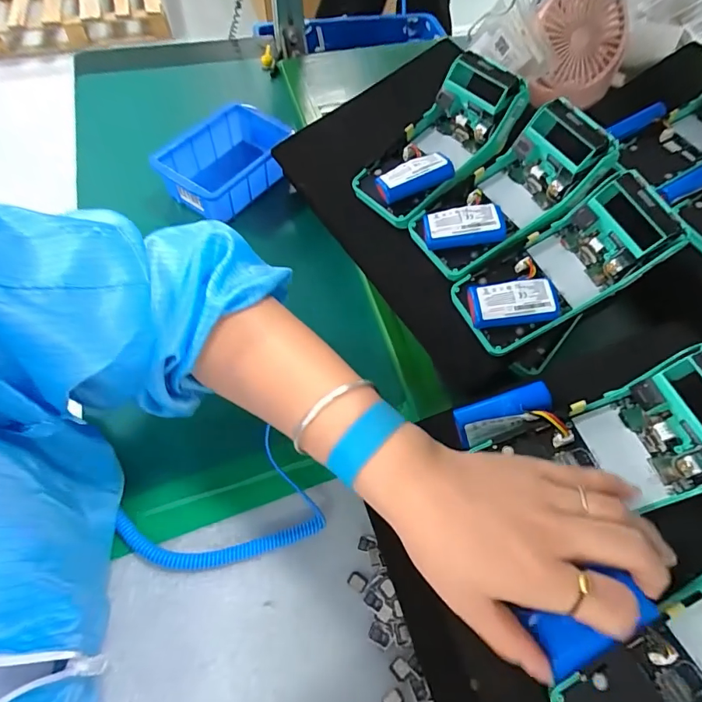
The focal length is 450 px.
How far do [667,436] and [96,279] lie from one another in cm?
35.3

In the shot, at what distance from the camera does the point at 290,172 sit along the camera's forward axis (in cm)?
52.0

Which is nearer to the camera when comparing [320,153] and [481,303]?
[481,303]

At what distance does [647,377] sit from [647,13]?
0.69 m

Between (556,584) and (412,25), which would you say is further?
(412,25)

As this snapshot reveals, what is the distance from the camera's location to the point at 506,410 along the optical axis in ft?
1.03

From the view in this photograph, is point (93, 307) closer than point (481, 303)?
Yes

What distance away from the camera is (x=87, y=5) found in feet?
6.91

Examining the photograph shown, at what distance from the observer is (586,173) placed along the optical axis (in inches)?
14.94

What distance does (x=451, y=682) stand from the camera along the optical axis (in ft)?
0.96

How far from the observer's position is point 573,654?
0.24 meters

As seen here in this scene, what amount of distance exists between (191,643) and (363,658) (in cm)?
12.4

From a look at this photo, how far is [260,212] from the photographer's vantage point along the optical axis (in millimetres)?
528

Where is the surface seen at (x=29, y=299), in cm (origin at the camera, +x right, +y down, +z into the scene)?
(-15.1, -2.4, 21.1)

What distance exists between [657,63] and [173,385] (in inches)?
27.75

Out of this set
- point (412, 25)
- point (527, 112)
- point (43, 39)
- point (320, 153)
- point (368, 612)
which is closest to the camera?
point (368, 612)

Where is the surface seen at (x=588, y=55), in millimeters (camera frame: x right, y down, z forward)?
(306, -380, 577)

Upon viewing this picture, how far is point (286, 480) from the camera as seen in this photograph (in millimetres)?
381

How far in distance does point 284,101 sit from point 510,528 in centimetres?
66.5

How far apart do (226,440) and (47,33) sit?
86.25 inches

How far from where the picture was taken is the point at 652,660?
0.25 meters

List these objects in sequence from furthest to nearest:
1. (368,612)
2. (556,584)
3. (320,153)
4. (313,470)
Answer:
(320,153)
(313,470)
(368,612)
(556,584)

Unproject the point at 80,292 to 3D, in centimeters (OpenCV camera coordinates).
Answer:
(-13.9, -3.0, 23.0)
